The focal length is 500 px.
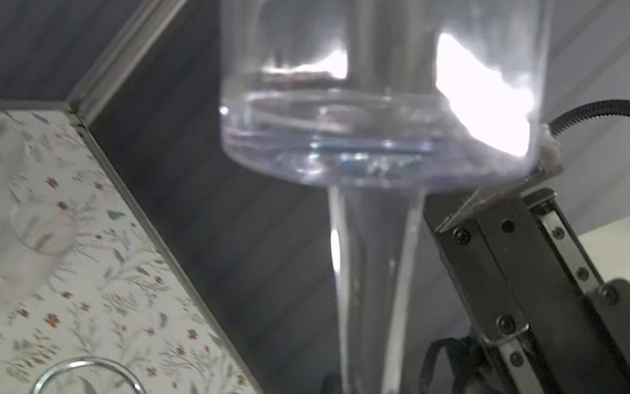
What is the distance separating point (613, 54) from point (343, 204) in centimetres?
68.4

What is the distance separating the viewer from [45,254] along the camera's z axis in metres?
0.708

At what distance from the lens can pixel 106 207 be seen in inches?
32.74

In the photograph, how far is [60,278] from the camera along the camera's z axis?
0.701m

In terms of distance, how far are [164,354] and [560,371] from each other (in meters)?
0.620

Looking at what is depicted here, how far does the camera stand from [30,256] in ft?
2.266

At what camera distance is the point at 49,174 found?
2.601ft

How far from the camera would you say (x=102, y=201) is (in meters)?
0.834

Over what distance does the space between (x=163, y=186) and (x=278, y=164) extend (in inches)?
34.98

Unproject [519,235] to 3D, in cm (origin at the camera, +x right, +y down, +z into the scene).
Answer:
(9.7, 1.6, 23.2)

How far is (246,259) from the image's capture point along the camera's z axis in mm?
878

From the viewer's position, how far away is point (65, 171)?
2.676 ft

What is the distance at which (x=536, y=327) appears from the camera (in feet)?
0.728

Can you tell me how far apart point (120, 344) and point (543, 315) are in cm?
60.6

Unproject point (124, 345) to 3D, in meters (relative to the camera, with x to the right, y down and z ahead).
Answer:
(-0.239, 0.170, 0.708)

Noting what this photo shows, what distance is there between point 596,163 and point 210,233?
24.42 inches

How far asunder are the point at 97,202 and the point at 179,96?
0.208m

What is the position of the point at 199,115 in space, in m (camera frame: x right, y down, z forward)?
(-0.194, -0.137, 0.881)

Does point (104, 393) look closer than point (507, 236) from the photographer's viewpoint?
No
